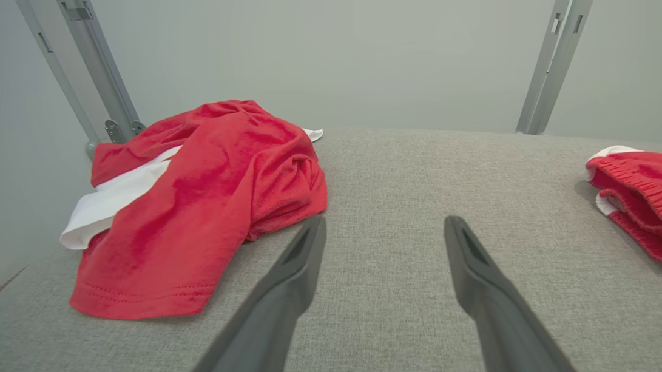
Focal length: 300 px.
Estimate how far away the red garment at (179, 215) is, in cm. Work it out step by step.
True span: about 20.1 cm
Edges: (83, 254), (317, 162)
Span in the image = sqrt((317 - 83)^2 + (254 - 162)^2) = 251 px
Depth = focal length * true span / span in the image = 300 * 20.1 / 251 = 24.0 cm
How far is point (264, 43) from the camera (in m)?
0.64
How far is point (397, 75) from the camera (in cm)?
67.9
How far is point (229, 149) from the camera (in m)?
0.26
